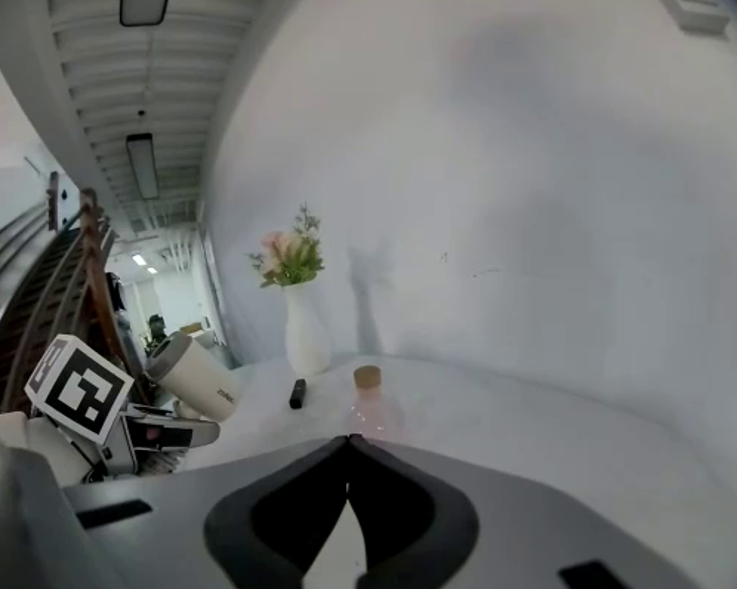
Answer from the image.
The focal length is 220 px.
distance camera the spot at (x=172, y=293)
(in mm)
3429 mm

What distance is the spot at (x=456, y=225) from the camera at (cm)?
37.7 cm

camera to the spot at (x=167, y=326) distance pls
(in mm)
3389 mm

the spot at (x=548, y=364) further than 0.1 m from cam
yes

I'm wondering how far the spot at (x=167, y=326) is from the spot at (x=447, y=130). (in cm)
514.2 cm

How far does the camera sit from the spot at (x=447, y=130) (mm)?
342 mm

